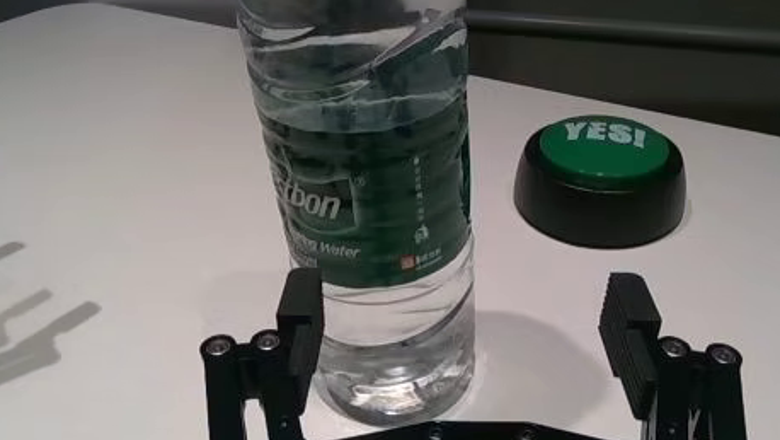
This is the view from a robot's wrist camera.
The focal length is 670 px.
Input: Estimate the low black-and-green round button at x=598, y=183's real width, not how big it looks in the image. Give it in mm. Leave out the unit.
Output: 81
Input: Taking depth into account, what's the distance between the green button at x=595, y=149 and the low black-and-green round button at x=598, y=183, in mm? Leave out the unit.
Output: 24
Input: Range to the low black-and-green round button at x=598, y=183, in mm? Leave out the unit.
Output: 315
